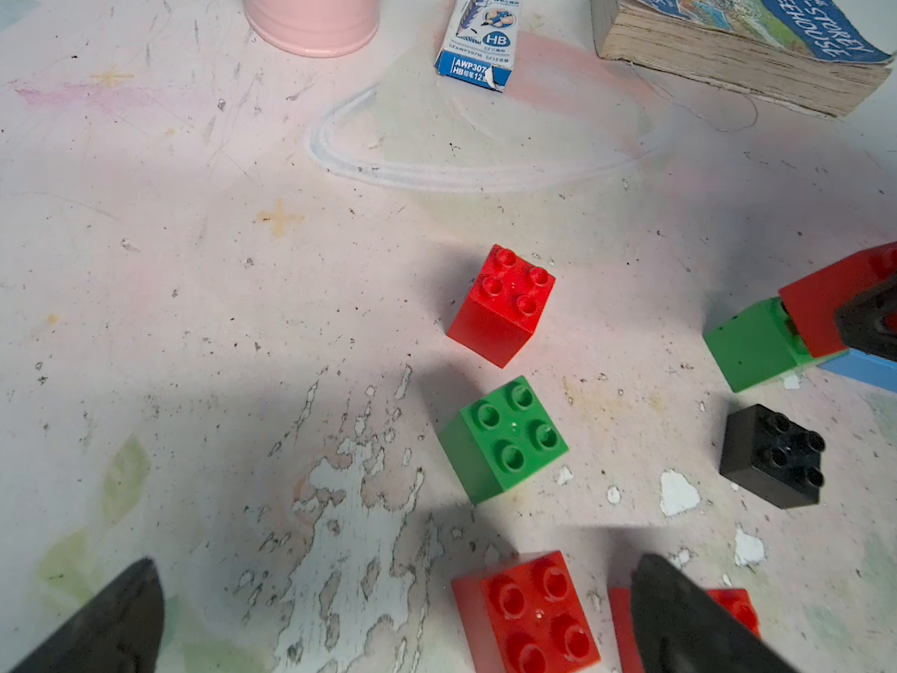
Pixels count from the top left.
Prompt: How long is the small green brick near <503, 441> physically? A rough figure will do.
Response: 4 cm

